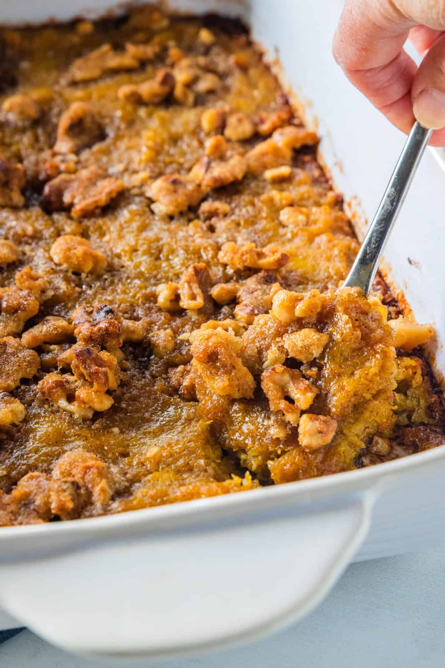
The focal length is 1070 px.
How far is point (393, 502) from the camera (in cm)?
35.4
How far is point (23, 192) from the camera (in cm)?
50.0
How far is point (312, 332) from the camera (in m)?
0.401
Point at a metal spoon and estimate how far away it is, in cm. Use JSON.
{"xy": [388, 210], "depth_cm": 43.6}
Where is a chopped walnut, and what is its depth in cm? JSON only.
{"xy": [82, 191], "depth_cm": 48.7}
